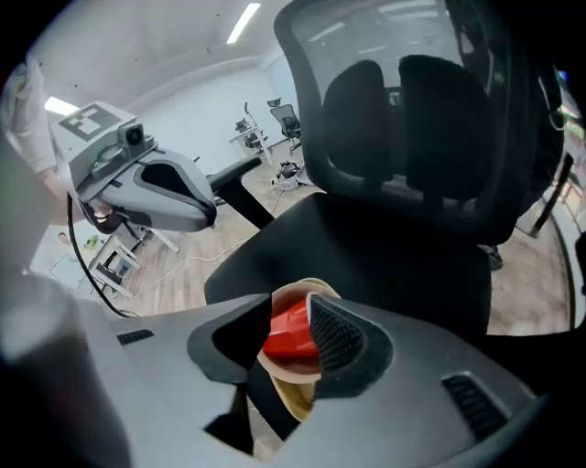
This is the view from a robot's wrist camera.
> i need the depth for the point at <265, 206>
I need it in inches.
58.9 inches
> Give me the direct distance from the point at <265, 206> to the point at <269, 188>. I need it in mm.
403 millimeters
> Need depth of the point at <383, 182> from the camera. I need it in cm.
24.0 centimeters
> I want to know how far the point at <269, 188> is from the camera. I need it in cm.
178.1 centimeters
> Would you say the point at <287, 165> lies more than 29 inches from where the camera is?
yes
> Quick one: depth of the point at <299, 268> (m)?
0.275 meters
